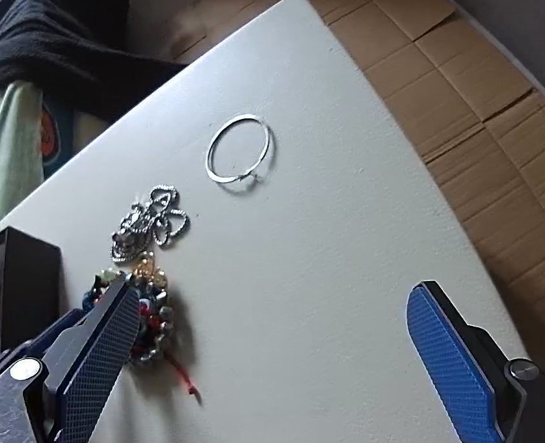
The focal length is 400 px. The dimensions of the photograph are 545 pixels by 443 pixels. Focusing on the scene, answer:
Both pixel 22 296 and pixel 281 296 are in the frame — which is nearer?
pixel 281 296

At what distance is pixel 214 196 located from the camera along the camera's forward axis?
262mm

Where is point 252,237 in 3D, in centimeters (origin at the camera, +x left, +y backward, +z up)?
(1.2, -23.8, -1.0)

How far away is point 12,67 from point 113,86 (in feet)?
0.756

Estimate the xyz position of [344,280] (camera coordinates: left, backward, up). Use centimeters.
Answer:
(-3.6, -20.2, -3.0)

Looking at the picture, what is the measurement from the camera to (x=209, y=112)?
0.290 m

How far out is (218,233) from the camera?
251mm

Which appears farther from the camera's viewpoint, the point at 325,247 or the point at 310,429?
the point at 325,247

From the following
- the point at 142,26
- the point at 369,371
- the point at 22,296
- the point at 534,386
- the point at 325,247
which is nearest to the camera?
the point at 534,386

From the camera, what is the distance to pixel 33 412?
0.065m

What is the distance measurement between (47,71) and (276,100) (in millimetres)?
612

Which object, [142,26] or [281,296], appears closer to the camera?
[281,296]

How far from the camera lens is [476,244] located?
565 millimetres

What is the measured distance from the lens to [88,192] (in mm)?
334

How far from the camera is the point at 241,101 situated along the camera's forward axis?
277 millimetres

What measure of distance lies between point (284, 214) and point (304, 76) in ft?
0.317

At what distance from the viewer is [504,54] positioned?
62.3cm

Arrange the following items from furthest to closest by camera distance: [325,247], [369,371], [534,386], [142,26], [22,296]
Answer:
[142,26]
[22,296]
[325,247]
[369,371]
[534,386]

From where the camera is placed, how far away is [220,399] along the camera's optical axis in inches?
8.37

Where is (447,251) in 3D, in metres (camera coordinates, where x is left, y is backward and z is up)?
(-0.083, -0.178, -0.016)

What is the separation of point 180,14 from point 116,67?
526 millimetres

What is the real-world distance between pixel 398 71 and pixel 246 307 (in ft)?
2.169

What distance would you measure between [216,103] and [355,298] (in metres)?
0.178
